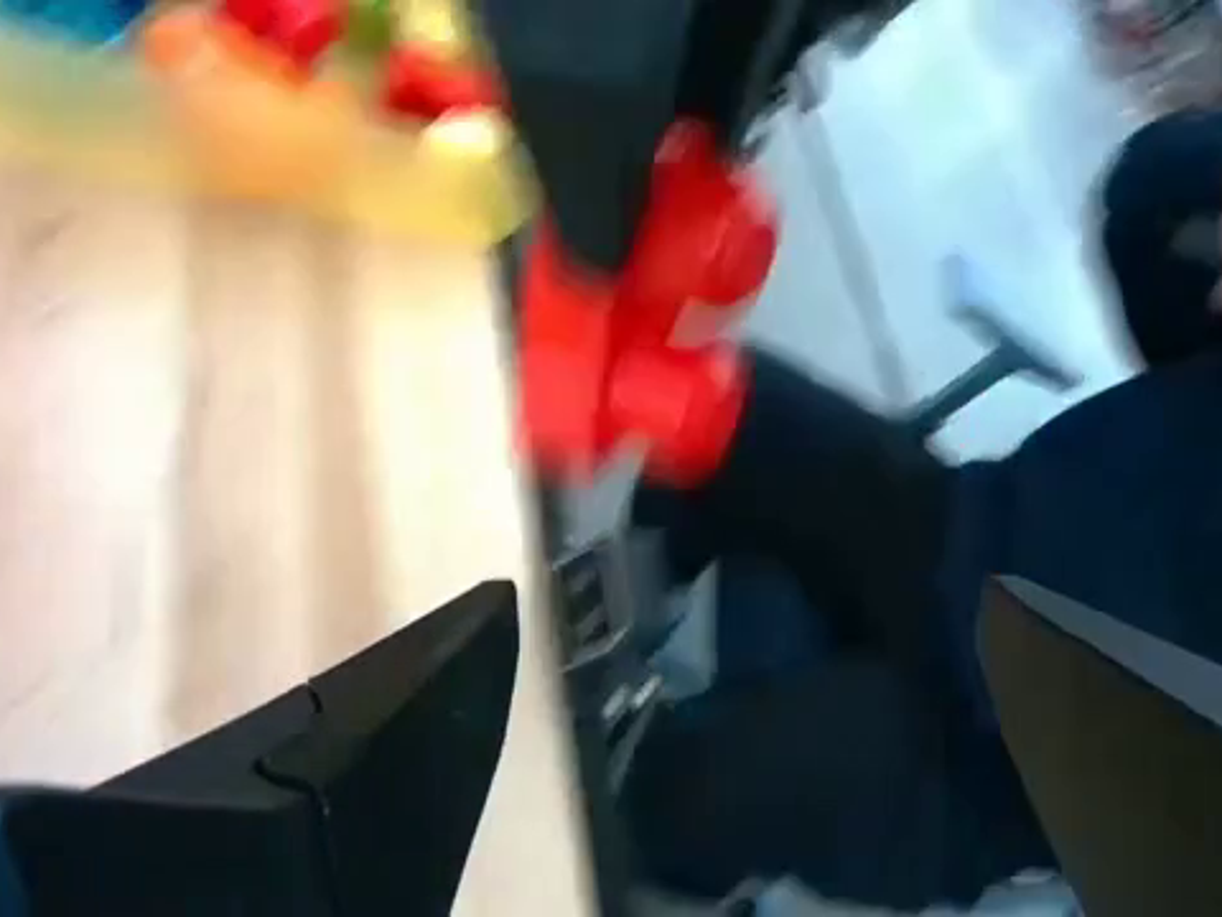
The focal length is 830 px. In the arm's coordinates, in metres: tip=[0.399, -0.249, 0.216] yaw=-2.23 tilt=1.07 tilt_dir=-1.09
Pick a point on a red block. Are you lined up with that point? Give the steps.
Red block: at (622, 332)
Going straight down, the gripper lands at: (284, 830)
Error right in the image ≈ -0.013 m (measured in the arm's xy plane; from this camera angle, the point appears right of the landing spot)
Error up in the image ≈ 0.053 m
Image right, in the arm's axes = (cos(yaw), sin(yaw)) = (cos(-2.23), sin(-2.23)) = (-0.612, -0.790)
Image up, in the arm's axes = (-sin(yaw), cos(yaw)) = (0.790, -0.612)
Move = error right · image right + error up · image up = -0.013 · (-0.612, -0.790) + 0.053 · (0.790, -0.612) = (0.050, -0.022) m
New position = tip + move = (0.399, -0.249) + (0.050, -0.022) = (0.449, -0.271) m
Length of the move = √(0.050² + (-0.022)²) = 0.055 m
Lined up (within 0.02 m)? 0.055 ≥ 0.02, so no
